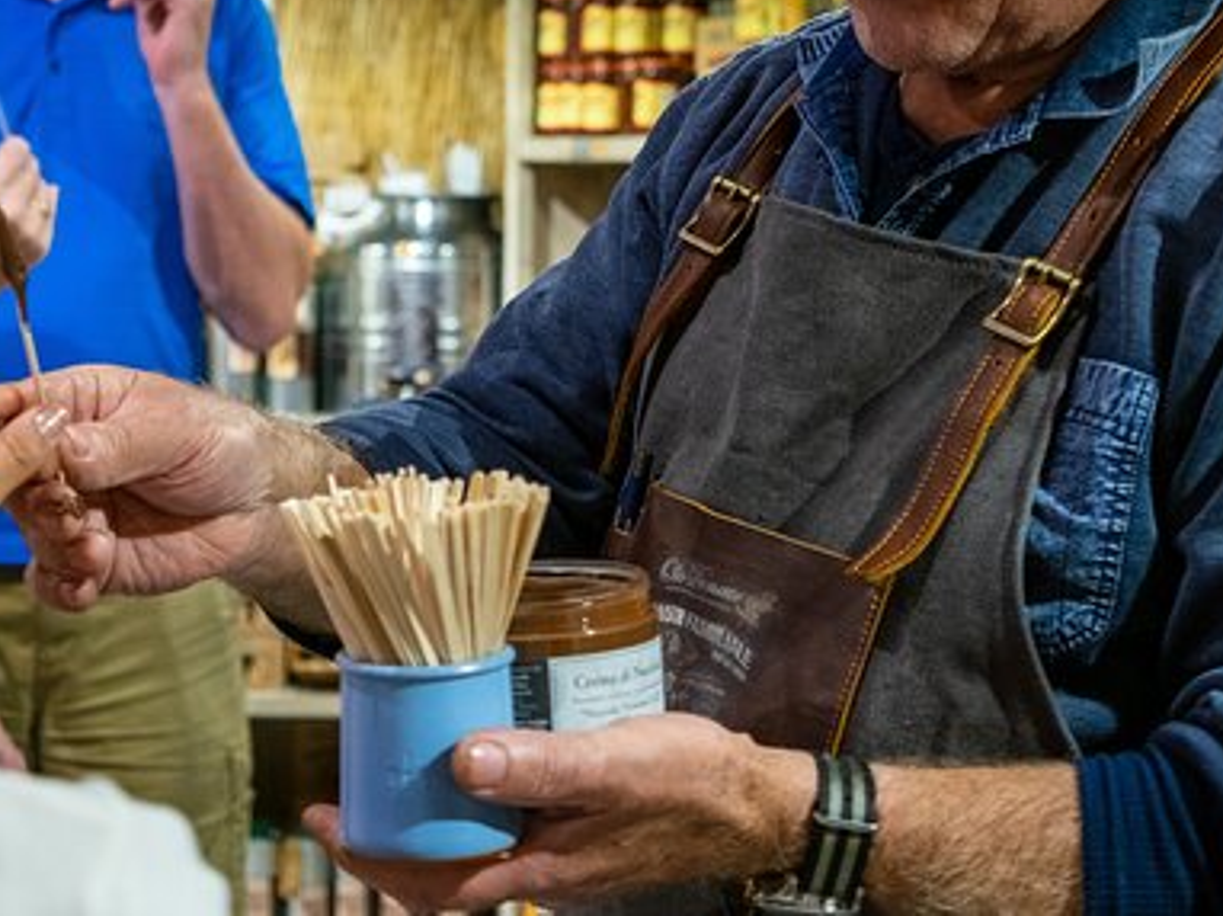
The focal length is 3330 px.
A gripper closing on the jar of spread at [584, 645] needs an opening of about 0.07 m.
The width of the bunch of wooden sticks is 0.09 m.
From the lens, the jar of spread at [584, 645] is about 1.37 m away.
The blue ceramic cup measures 0.07 m across.
